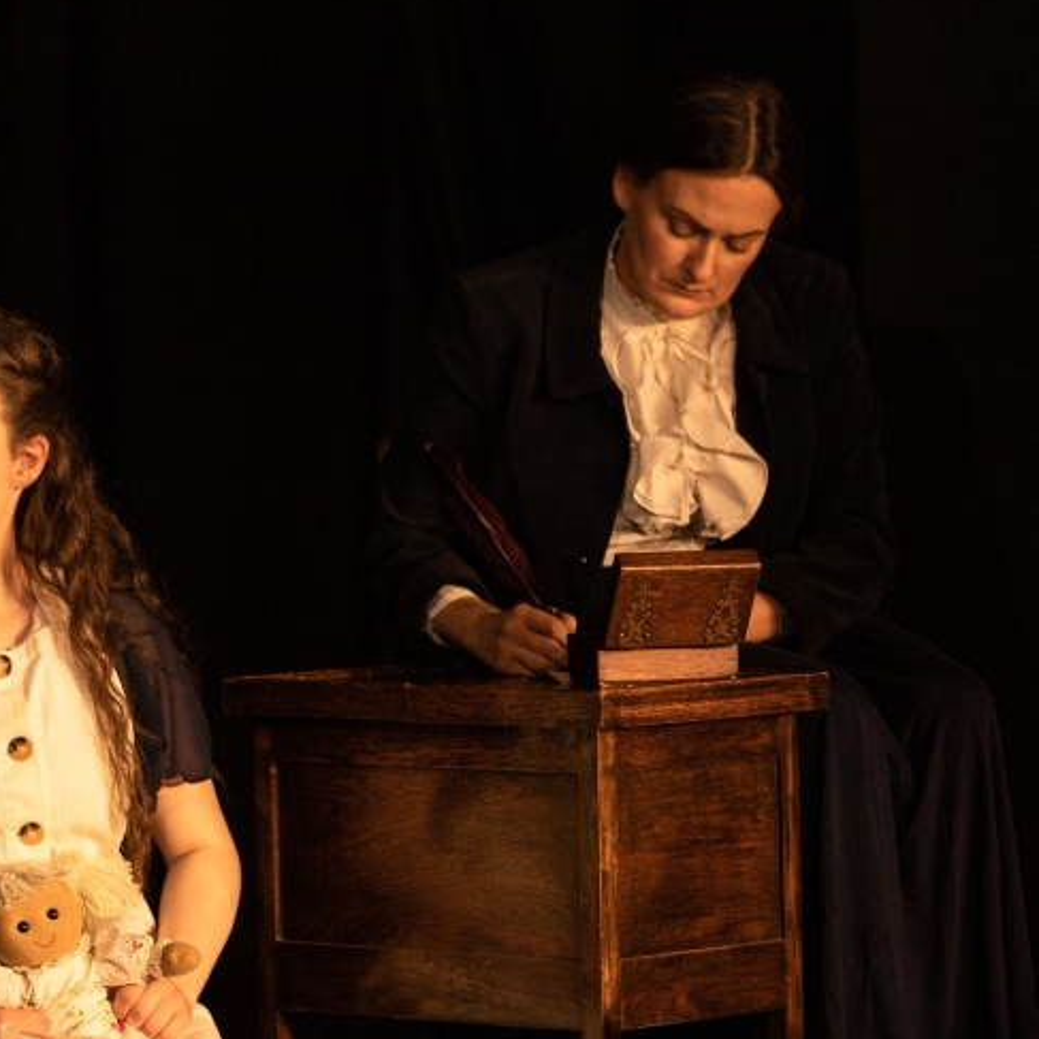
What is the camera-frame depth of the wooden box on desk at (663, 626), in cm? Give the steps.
Edge pixels: (570, 638), (744, 637)
Physical size parallel to the image plane ≈ 21.7 cm
Apparent size = sqrt((744 - 570)^2 + (638 - 637)^2) = 174 px
Focal length ≈ 5480 px
Distance from the camera = focal length * physical size / apparent size = 5480 * 21.7 / 174 = 683.4 cm
